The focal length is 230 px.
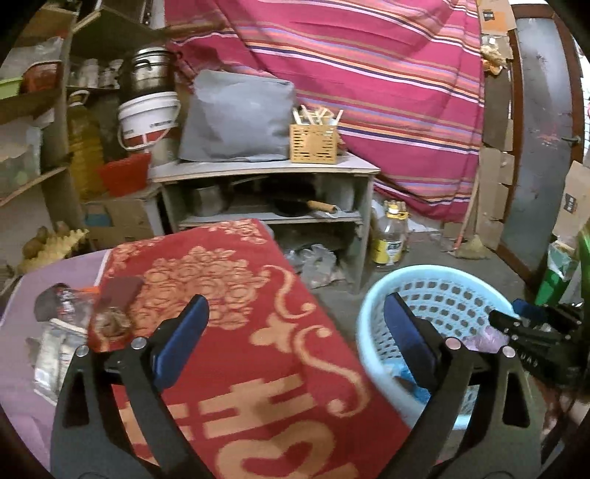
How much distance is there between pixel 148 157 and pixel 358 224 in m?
0.831

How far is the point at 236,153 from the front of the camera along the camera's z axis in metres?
0.778

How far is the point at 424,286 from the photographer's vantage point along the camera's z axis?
12.34 inches

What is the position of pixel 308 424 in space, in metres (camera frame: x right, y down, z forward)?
(0.012, 0.161, 0.144)

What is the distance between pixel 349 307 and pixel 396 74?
1169 mm

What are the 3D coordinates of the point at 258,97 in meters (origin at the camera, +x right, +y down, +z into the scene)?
(-0.125, -0.470, 0.673)

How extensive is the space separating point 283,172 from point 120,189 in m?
0.597

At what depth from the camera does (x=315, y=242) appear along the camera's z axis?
3.450 feet

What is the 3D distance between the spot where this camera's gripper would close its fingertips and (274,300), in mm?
160

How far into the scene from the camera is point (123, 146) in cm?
73.4

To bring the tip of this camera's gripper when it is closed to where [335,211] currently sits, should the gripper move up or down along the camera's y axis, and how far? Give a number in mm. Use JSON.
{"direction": "up", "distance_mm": 103}

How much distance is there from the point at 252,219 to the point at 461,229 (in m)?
1.387

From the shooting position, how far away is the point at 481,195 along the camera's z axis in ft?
3.836

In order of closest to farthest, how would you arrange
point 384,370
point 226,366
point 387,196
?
point 384,370 → point 226,366 → point 387,196

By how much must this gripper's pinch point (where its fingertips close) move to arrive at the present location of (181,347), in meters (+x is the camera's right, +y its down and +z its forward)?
(-0.046, 0.011, -0.054)

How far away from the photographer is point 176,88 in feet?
2.581

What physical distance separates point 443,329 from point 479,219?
1.377 metres

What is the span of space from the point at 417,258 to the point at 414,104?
0.872 meters

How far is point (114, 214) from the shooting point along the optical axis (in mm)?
604

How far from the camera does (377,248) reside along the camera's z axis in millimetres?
1073

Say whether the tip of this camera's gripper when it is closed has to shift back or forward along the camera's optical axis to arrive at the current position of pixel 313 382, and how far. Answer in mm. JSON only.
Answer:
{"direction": "forward", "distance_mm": 51}

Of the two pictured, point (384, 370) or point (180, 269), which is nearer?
point (384, 370)

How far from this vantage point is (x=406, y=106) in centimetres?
93.0

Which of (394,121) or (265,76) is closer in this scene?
(265,76)

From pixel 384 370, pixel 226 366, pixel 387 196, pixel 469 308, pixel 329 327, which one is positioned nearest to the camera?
pixel 384 370

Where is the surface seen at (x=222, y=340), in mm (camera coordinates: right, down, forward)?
(-81, 118, 226)

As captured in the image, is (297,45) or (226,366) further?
(297,45)
